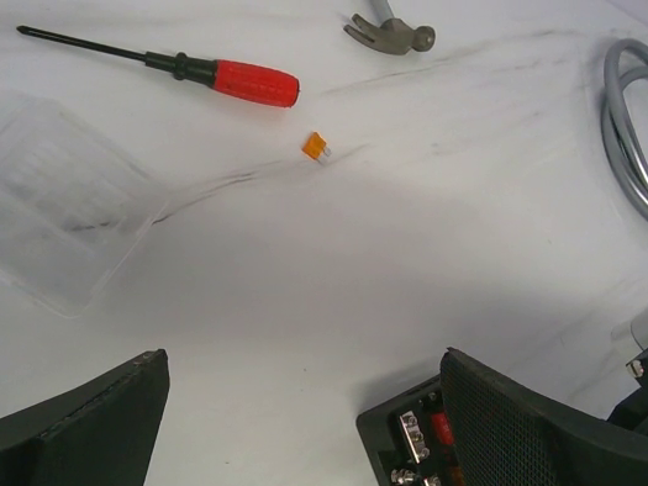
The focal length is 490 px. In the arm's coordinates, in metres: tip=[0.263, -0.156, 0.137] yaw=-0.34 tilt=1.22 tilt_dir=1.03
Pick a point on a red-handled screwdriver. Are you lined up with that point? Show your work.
Red-handled screwdriver: pixel (261, 85)
Where the gripper would land, going straight down: (179, 392)
Gap right in the picture: about 0.033 m
Gap up in the picture: about 0.195 m
Picture right, in the arm's axes = (cos(yaw), sin(yaw)) = (cos(-0.34), sin(-0.34)) = (0.943, -0.333)
Picture up, in the arm's axes = (-sin(yaw), cos(yaw)) = (0.333, 0.943)
Move = gap right * picture right + gap up * picture up = 0.033 * (0.943, -0.333) + 0.195 * (0.333, 0.943) = (0.096, 0.173) m
New position = tip + move = (0.263, -0.156) + (0.096, 0.173) = (0.359, 0.017) m
Distance to move = sqrt(0.096^2 + 0.173^2) = 0.198 m
Lined up (within 0.02 m)? 0.198 >= 0.02, so no
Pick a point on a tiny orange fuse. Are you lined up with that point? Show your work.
Tiny orange fuse: pixel (316, 148)
Where the gripper would land, going straight down: (179, 392)
Gap right in the picture: about 0.082 m
Gap up in the picture: about 0.172 m
Picture right, in the arm's axes = (cos(yaw), sin(yaw)) = (cos(-0.34), sin(-0.34)) = (0.943, -0.333)
Picture up, in the arm's axes = (-sin(yaw), cos(yaw)) = (0.333, 0.943)
Move = gap right * picture right + gap up * picture up = 0.082 * (0.943, -0.333) + 0.172 * (0.333, 0.943) = (0.135, 0.135) m
New position = tip + move = (0.263, -0.156) + (0.135, 0.135) = (0.398, -0.021) m
Distance to move = sqrt(0.135^2 + 0.135^2) = 0.191 m
Lined up (within 0.02 m)? 0.191 >= 0.02, so no
